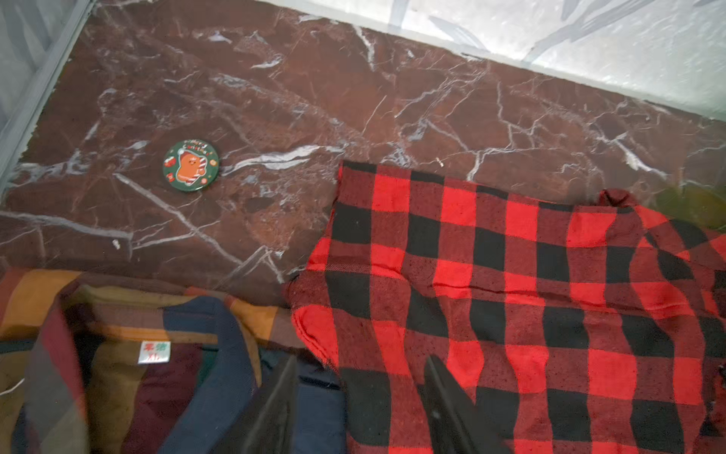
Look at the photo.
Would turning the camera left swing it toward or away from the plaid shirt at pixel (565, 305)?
Away from

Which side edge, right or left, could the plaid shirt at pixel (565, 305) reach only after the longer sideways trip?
Left

